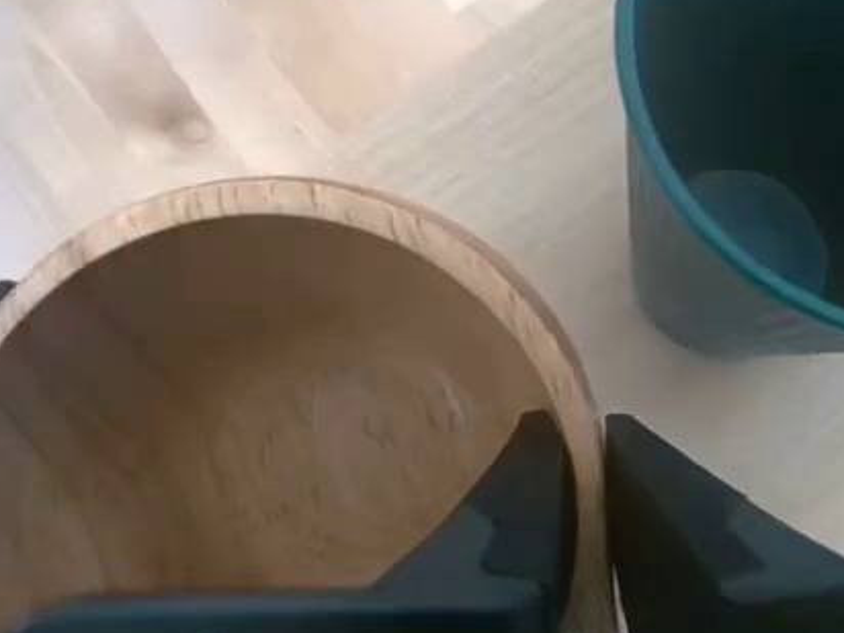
How much more must the gripper move forward for its fingers to be level with the wooden cup near (x=259, y=425)? Use cm. Tell me briefly. 2.6 centimeters in the pointing direction.
What lateral correction lines the TCP up with the wooden cup near (x=259, y=425)? Use cm. Tell me briefly. Estimate: 6.4 centimeters left.
